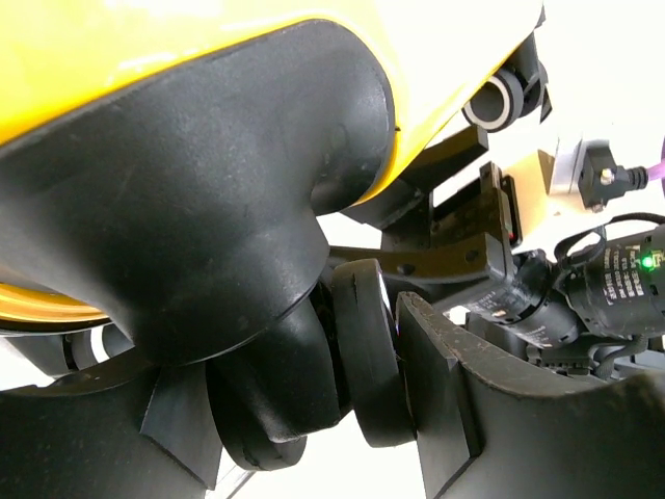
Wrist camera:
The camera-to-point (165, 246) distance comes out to 0.069 m.
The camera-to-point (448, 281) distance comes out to 0.198 m.
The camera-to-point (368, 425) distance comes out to 0.111 m.
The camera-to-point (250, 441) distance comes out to 0.113 m.
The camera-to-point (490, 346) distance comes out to 0.093 m.
